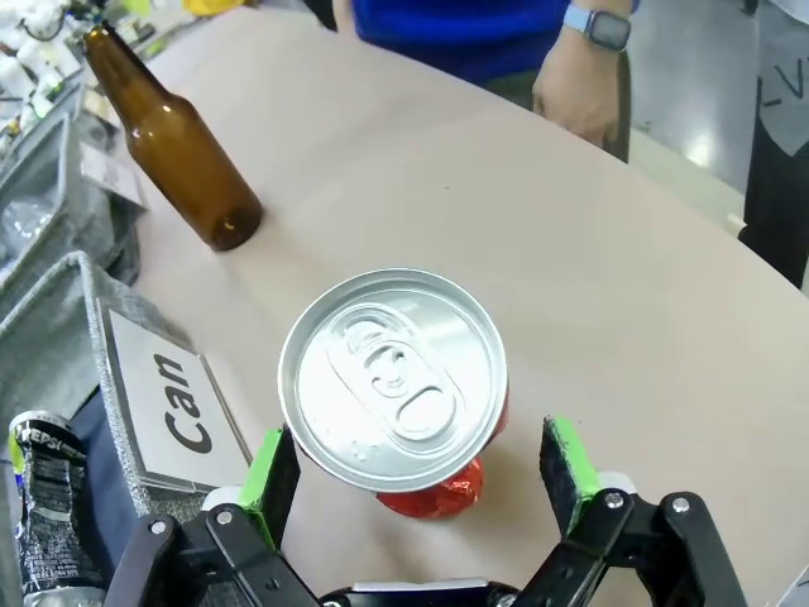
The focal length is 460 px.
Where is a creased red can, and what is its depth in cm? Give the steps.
Location: (395, 376)
Endpoints: (358, 485), (434, 275)
Apparent size = √((434 - 358)² + (485 - 275)²) = 223 px
Real size ≈ 5.3 cm
Depth = focal length · real size / apparent size = 460 · 5.3 / 223 = 10.9 cm
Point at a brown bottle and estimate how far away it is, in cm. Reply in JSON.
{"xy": [170, 139], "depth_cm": 25.2}
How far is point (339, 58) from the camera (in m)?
0.470
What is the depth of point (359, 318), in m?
0.111
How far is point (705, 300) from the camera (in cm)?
20.6
